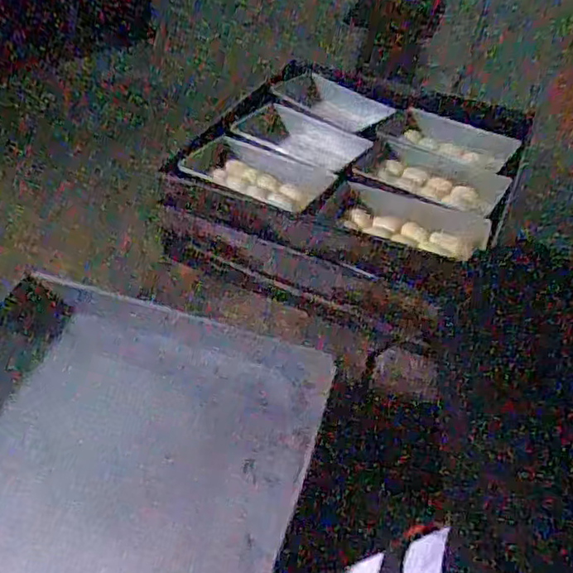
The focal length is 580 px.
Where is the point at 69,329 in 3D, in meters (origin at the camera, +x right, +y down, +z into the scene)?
(-0.250, 0.050, 0.666)

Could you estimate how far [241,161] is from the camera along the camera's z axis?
84.9 centimetres

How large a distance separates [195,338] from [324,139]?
396 mm

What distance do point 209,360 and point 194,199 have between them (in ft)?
0.718

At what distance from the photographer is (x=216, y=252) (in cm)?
79.8

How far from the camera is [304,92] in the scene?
3.165 ft

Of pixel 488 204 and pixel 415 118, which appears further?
pixel 415 118

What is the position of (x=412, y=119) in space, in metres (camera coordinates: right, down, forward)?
(0.199, -0.263, 0.906)

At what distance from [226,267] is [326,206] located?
0.533ft

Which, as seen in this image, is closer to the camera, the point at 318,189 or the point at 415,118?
the point at 318,189

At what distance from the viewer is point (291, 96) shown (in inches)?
37.64

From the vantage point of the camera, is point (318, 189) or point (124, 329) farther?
point (318, 189)

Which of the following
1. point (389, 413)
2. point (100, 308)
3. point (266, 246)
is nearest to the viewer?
point (389, 413)

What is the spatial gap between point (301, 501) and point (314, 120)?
0.589m

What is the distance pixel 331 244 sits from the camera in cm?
73.5

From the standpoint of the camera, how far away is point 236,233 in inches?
30.30

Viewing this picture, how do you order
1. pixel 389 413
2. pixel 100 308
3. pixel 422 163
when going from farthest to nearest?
1. pixel 422 163
2. pixel 100 308
3. pixel 389 413

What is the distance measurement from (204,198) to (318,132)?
0.249m

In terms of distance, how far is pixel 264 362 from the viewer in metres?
0.692

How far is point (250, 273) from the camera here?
0.792 meters

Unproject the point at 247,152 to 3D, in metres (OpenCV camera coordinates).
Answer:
(-0.057, -0.199, 0.856)

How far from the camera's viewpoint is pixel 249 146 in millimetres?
863

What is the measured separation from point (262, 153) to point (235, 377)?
352 mm
